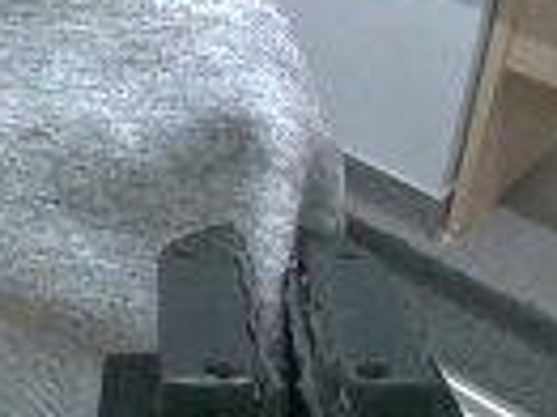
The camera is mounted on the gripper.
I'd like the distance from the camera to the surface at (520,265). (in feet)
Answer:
About 5.1 feet.
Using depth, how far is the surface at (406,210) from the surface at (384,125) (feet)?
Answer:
Roughly 0.5 feet.
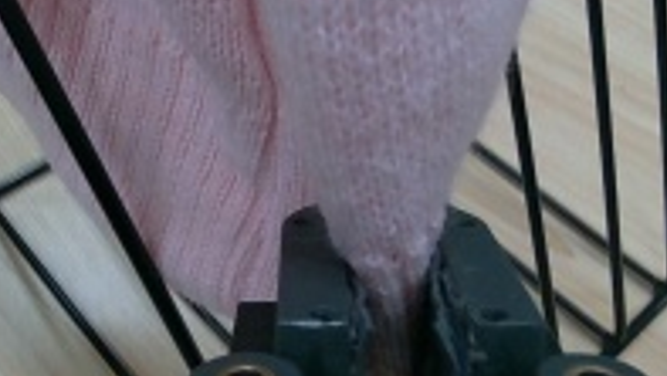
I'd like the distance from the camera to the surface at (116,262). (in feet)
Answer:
About 0.8 feet.
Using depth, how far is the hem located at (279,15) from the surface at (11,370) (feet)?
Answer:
Roughly 0.6 feet.
